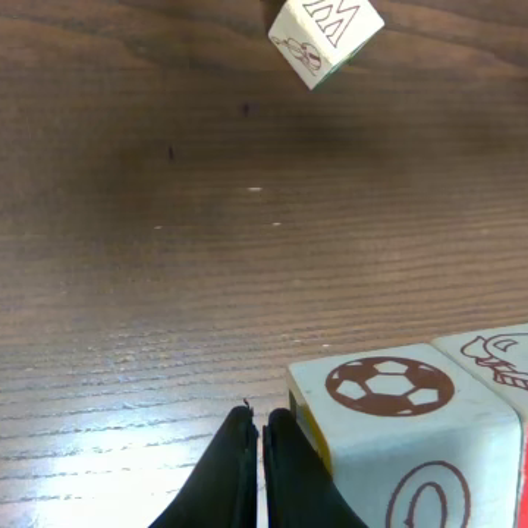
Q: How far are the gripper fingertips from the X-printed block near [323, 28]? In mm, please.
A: Close to 153 millimetres.
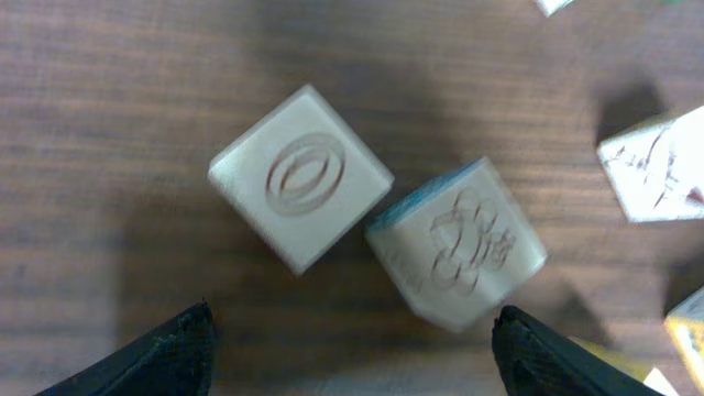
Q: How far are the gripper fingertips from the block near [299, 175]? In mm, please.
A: Close to 43 millimetres.
